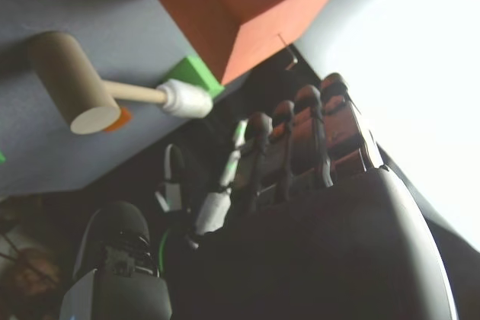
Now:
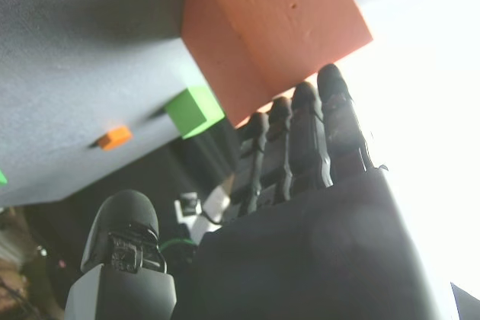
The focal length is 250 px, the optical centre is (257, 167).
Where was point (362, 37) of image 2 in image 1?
out of view
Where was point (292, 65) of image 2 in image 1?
out of view
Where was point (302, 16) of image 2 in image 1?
out of view
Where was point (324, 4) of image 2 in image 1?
out of view
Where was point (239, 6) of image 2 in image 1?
out of view
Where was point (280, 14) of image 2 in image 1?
out of view
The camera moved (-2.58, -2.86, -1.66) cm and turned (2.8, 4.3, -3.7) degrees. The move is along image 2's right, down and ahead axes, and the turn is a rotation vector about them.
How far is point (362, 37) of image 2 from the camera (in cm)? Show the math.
In image 1: out of view, so can't triangulate
Depth ≈ 19.2 cm
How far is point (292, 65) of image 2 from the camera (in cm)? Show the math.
In image 1: out of view, so can't triangulate
Depth ≈ 17.3 cm
